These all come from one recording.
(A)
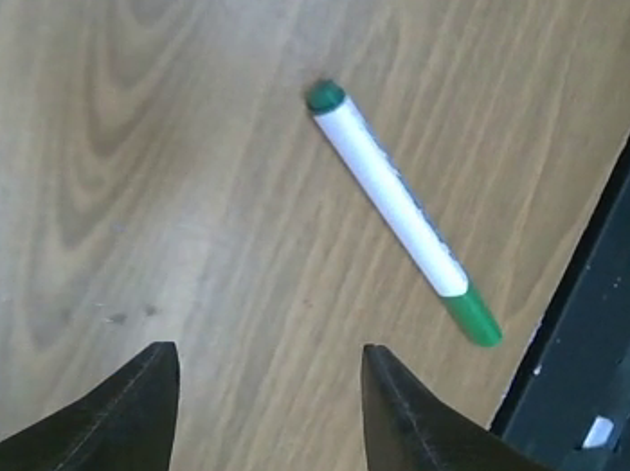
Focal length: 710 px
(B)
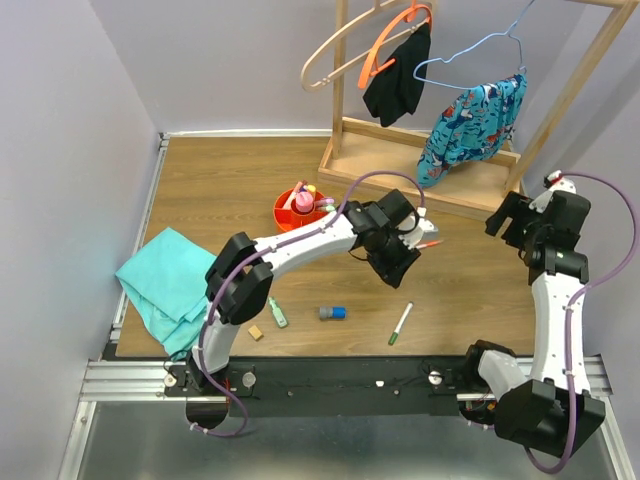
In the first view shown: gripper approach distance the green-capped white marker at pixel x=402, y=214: 90 millimetres
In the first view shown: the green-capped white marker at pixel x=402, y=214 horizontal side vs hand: right
